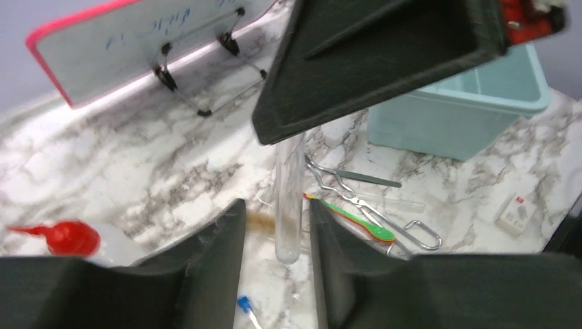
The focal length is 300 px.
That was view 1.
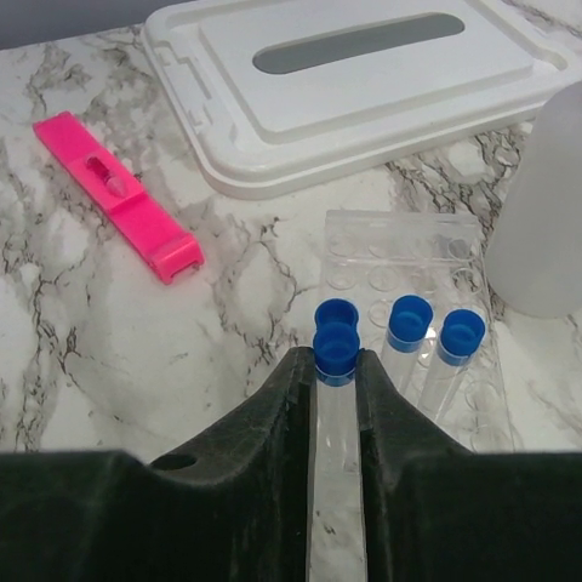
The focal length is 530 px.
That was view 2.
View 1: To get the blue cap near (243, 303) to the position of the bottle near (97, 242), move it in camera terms 12 cm to the left, 9 cm up and 7 cm back.
